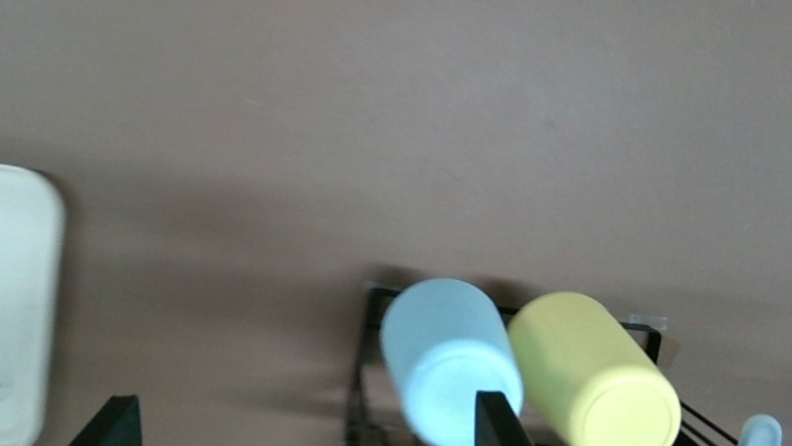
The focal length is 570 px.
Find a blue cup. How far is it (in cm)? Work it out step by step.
Pixel: (447, 362)
Edges: (394, 386), (510, 343)
Apparent span = √((510 - 394)² + (386 - 343)²) = 124 px
True span ≈ 6.4 cm
Depth = focal length · true span / apparent span = 570 · 6.4 / 124 = 29.4 cm
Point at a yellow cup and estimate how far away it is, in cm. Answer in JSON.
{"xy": [591, 382], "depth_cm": 26.9}
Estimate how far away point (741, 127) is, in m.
0.424
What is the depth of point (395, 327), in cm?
33.0
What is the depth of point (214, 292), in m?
0.420
